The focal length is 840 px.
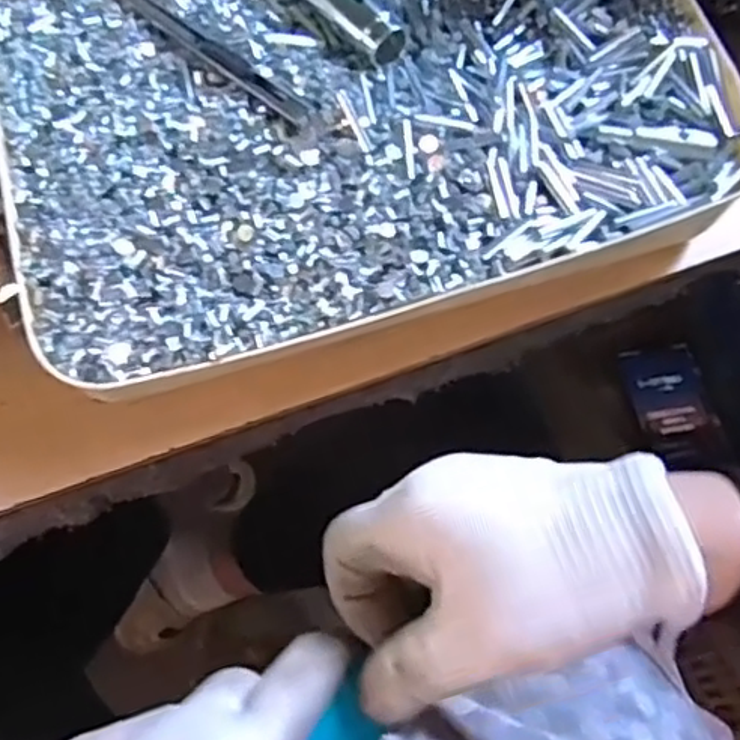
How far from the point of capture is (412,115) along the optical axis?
0.372m

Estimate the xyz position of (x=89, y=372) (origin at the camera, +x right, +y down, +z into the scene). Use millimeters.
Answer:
(-110, 1, 320)

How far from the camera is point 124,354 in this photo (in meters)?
0.324

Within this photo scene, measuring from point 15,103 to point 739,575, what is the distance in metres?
0.340

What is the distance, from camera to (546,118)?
0.380 metres

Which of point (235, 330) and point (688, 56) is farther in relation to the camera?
point (688, 56)

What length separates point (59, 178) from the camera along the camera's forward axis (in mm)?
344

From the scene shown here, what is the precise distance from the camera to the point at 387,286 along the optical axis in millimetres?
343

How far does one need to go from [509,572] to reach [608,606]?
0.030 m

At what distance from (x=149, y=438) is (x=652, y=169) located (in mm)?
250

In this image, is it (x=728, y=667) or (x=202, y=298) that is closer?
(x=202, y=298)

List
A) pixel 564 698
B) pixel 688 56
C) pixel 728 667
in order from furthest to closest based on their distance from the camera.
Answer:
pixel 728 667, pixel 564 698, pixel 688 56

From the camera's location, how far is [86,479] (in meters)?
0.355

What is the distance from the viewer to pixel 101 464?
357 millimetres

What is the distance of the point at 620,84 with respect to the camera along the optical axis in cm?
39.6

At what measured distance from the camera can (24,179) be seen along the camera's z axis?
0.343 metres

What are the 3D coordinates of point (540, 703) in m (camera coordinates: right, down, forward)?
(0.095, 0.188, 0.483)

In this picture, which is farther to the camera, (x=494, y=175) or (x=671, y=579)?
(x=494, y=175)

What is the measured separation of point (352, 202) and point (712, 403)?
490 millimetres

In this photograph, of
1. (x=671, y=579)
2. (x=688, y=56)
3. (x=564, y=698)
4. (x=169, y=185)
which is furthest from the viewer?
(x=564, y=698)

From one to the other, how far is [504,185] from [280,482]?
473 millimetres

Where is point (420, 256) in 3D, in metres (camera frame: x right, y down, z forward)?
(0.020, -0.047, 0.350)

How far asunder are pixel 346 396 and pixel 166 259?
0.332 ft
